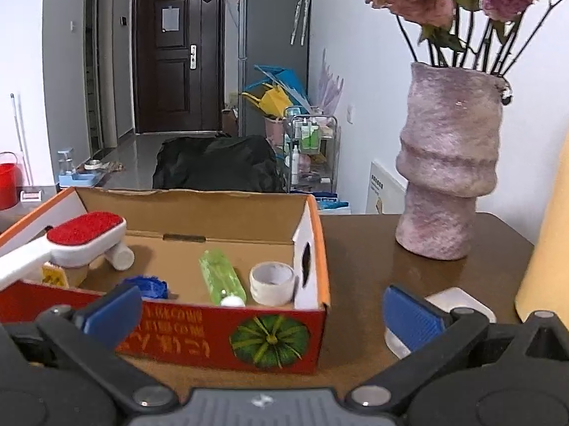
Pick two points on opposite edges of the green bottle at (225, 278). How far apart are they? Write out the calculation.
Real size: about 3.4 cm
Edges: (206, 285), (237, 274)
Size in pixels = sqrt((237 - 206)^2 + (285 - 274)^2) = 33 px
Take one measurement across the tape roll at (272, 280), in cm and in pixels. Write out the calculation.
Real size: about 4.6 cm
Edges: (249, 284), (295, 284)
Size in pixels = 295 - 249 = 46 px
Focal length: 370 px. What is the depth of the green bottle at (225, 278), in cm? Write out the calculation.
Depth = focal length * real size / size in pixels = 370 * 3.4 / 33 = 38.1 cm
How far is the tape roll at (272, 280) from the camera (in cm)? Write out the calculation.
Depth = focal length * real size / size in pixels = 370 * 4.6 / 46 = 37.0 cm
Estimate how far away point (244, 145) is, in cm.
156.2
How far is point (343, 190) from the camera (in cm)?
192.5
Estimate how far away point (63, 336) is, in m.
0.071
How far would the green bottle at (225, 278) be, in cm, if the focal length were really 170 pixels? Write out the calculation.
Depth = focal length * real size / size in pixels = 170 * 3.4 / 33 = 17.5 cm
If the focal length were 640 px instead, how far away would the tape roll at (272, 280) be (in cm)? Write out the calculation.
Depth = focal length * real size / size in pixels = 640 * 4.6 / 46 = 64.0 cm
